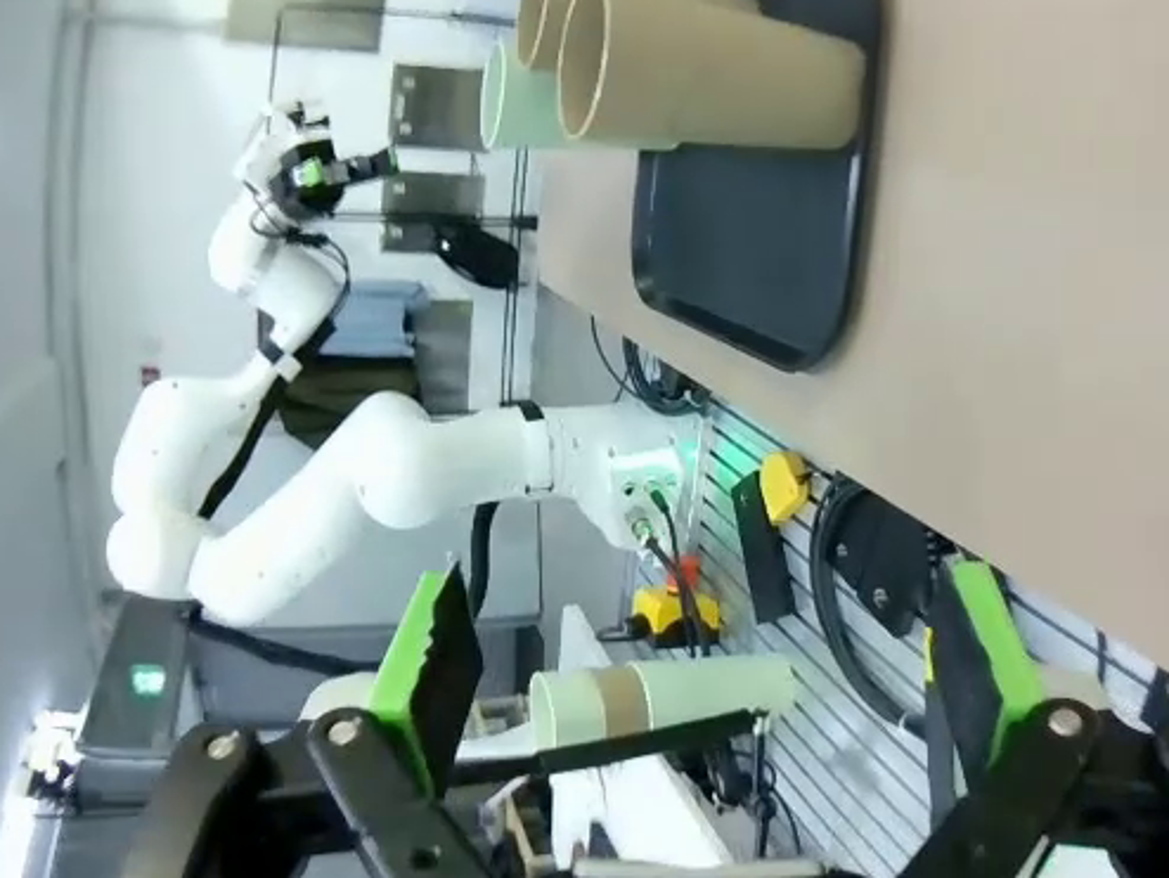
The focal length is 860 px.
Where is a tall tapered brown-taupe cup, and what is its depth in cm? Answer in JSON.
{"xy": [668, 65], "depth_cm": 40.1}
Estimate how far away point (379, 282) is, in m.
4.15
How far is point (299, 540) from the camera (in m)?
0.86
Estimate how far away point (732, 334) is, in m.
0.59
